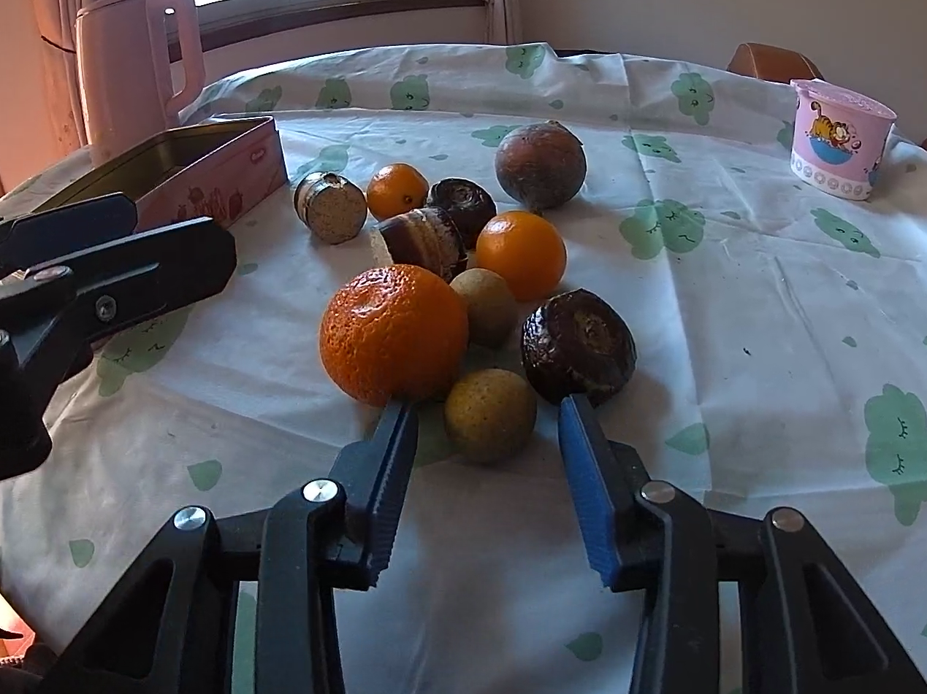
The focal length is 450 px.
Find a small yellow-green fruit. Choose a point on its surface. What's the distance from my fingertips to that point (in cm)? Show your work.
Where the fingertips would meet: pixel (488, 413), depth ≈ 12.9 cm
Small yellow-green fruit: pixel (490, 415), depth ≈ 11.1 cm
Forward = object depth − fingertip depth = 11.1 − 12.9 = -1.8 cm
Right of the fingertips ≈ 0.0 cm
Down from the fingertips ≈ -0.4 cm
Distance = √(forward² + right² + down²) = √((-1.8)² + 0.0² + (-0.4)²) = 1.8 cm
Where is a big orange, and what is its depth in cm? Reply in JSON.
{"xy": [395, 334], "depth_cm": 11.6}
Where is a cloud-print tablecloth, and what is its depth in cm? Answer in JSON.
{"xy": [735, 311], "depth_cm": 17.0}
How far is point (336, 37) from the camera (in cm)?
140.4
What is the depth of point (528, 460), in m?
0.120
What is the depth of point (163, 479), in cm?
10.8
